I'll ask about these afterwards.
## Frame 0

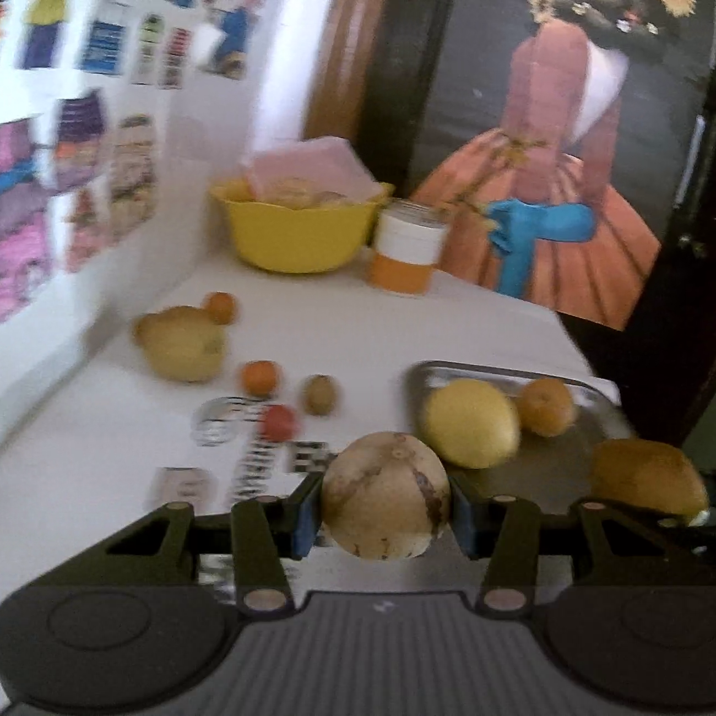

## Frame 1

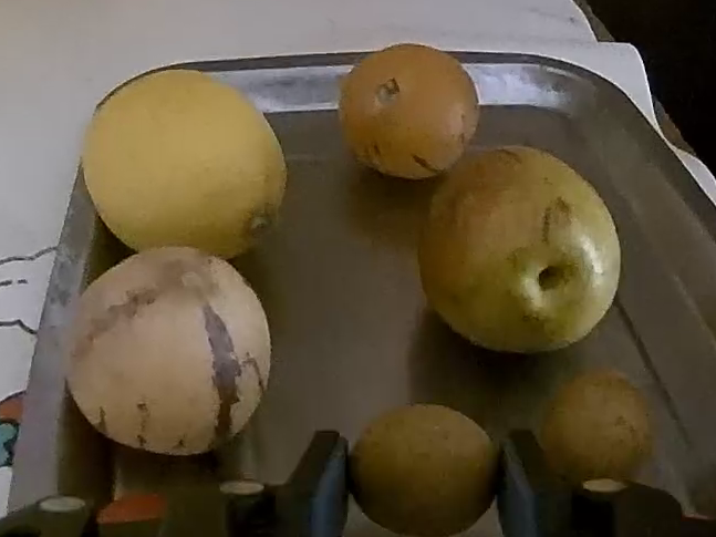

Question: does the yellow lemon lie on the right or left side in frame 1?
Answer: left

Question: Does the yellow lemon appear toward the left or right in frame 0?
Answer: right

